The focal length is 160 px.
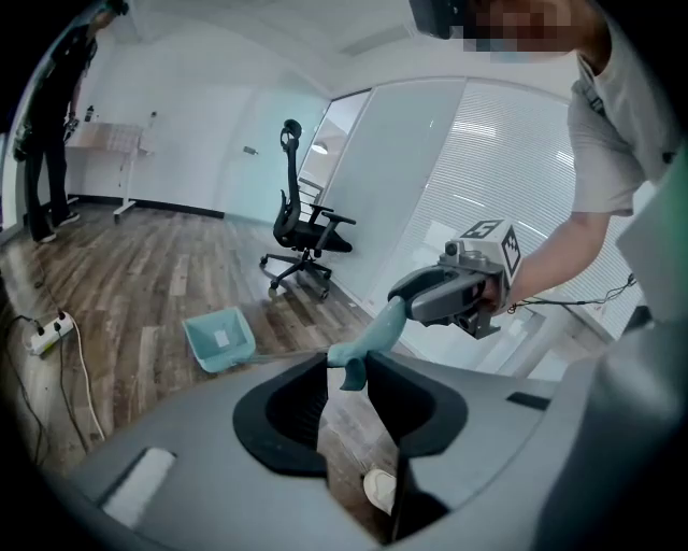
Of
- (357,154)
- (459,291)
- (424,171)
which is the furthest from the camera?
(357,154)

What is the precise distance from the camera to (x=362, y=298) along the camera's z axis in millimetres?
1467

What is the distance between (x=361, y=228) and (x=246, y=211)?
1874 mm

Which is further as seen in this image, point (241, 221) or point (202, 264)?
point (241, 221)

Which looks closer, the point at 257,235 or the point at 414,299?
the point at 414,299

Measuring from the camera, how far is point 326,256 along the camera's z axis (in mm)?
1800

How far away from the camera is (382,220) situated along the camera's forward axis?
1364 millimetres

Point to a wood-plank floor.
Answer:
[129,274]

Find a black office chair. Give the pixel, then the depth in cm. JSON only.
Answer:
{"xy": [301, 229], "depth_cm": 115.5}

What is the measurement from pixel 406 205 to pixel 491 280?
124.0 centimetres

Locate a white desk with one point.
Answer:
(109, 139)

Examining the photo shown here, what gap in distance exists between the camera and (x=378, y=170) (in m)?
1.39

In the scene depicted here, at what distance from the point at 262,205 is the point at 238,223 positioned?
0.47 meters

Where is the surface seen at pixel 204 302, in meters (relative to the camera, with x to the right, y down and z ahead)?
(-0.783, 0.168, 0.724)

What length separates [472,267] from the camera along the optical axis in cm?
17.4

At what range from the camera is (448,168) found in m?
0.99

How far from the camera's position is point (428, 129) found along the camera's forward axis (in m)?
1.05

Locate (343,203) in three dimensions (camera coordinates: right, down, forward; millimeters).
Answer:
(-34, -739, 1668)

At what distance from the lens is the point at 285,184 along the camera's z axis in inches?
91.09

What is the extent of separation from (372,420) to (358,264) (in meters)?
1.20
